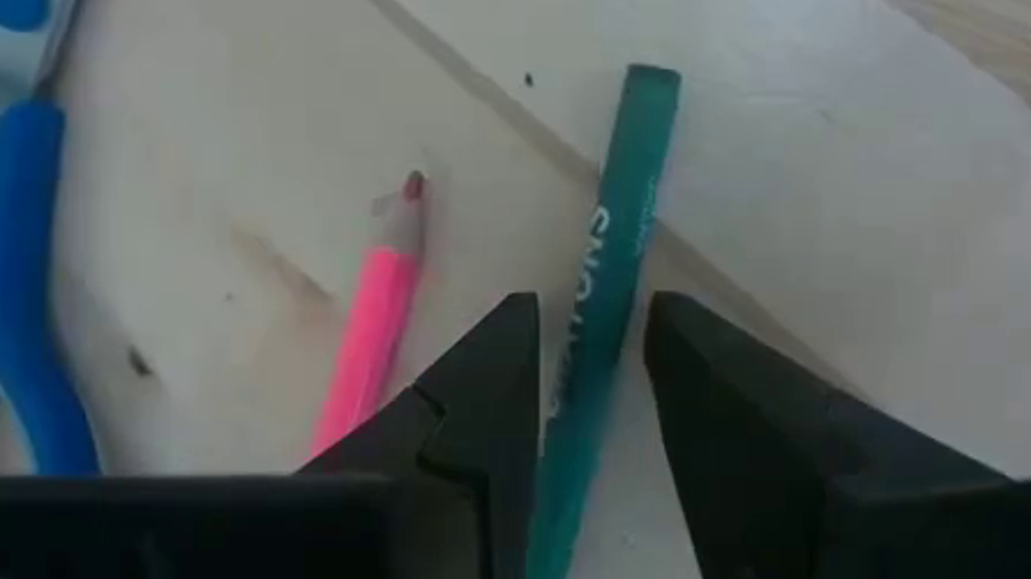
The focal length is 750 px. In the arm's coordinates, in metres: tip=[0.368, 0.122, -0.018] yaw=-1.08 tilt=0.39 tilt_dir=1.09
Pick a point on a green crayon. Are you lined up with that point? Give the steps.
Green crayon: at (612, 296)
Where the gripper would land: (601, 324)
Error right in the image ≈ 0.002 m
Error up in the image ≈ 0.004 m
Image right, in the arm's axes = (cos(yaw), sin(yaw)) = (cos(-1.08), sin(-1.08)) = (0.471, -0.882)
Image up, in the arm's axes = (-sin(yaw), cos(yaw)) = (0.882, 0.471)
Move = error right * image right + error up * image up = 0.002 * (0.471, -0.882) + 0.004 * (0.882, 0.471) = (0.004, 0.000) m
Goal = tip + move = (0.368, 0.122) + (0.004, 0.000) = (0.372, 0.122) m
Distance to move = sqrt(0.004^2 + 0.000^2) = 0.004 m
Lined up (within 0.02 m)? 0.004 < 0.02, so yes
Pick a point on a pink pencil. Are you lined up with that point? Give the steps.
Pink pencil: at (374, 317)
Where the gripper would land: (601, 324)
Error right in the image ≈ -0.033 m
Error up in the image ≈ 0.000 m
Image right, in the arm's axes = (cos(yaw), sin(yaw)) = (cos(-1.08), sin(-1.08)) = (0.471, -0.882)
Image up, in the arm's axes = (-sin(yaw), cos(yaw)) = (0.882, 0.471)
Move = error right * image right + error up * image up = -0.033 * (0.471, -0.882) + 0.000 * (0.882, 0.471) = (-0.016, 0.029) m
Goal = tip + move = (0.368, 0.122) + (-0.016, 0.029) = (0.352, 0.151) m
Distance to move = sqrt((-0.016)^2 + 0.029^2) = 0.033 m
Lined up (within 0.02 m)? 0.033 >= 0.02, so no
